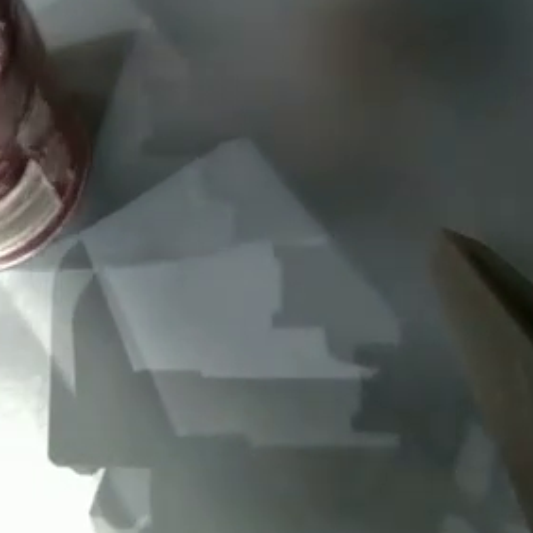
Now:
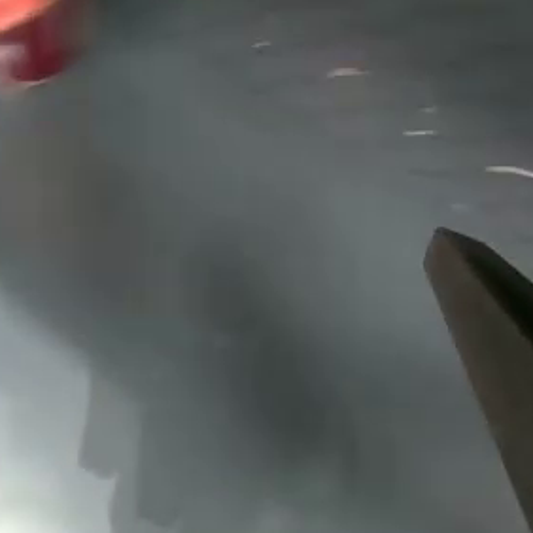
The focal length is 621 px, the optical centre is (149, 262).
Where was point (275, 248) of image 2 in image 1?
out of view
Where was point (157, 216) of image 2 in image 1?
out of view
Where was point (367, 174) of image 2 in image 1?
out of view
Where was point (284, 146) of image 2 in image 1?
out of view
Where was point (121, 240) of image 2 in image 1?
[501, 189]
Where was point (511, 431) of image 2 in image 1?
on the gripper
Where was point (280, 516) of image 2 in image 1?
out of view
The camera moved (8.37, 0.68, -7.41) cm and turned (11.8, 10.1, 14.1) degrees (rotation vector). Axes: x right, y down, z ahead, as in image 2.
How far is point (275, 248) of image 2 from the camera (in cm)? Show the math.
In image 1: out of view, so can't triangulate
Estimated depth ≈ 28.7 cm
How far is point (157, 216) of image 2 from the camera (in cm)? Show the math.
In image 1: out of view, so can't triangulate
Estimated depth ≈ 29.2 cm
